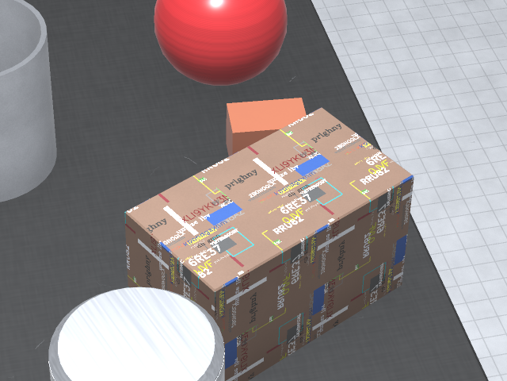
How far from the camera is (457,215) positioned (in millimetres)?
2063

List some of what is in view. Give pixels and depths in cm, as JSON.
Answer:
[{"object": "box", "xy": [278, 239], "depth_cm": 77.4}]

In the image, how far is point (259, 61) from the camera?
95.5 cm

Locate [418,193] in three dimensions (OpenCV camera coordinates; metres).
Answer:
(0.213, 0.004, 2.093)

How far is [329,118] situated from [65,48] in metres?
0.236

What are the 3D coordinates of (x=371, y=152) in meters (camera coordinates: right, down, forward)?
(0.060, -0.019, 0.822)

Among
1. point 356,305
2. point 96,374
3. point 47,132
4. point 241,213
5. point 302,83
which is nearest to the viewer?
point 96,374

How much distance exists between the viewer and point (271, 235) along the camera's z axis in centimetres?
77.6

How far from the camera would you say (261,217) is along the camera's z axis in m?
0.785

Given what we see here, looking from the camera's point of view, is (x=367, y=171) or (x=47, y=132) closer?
(x=367, y=171)

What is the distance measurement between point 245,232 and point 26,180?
18.0 centimetres

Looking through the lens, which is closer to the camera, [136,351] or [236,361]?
[136,351]

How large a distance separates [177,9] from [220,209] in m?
0.193

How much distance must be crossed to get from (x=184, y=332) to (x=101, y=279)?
0.185 m

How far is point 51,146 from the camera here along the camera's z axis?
3.013 feet

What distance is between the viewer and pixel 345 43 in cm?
232.8

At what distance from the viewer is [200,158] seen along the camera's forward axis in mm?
936

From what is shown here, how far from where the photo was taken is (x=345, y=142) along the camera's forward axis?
828 mm
